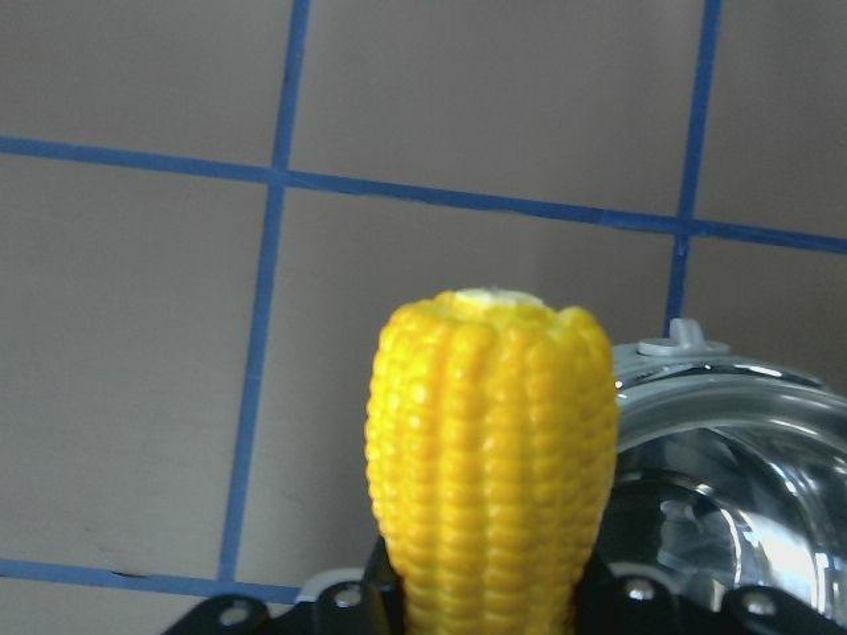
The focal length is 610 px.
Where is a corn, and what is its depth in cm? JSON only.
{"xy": [492, 426], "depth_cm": 10.9}
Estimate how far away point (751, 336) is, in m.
0.37
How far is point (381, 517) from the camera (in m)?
0.12
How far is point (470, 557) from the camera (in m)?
0.11
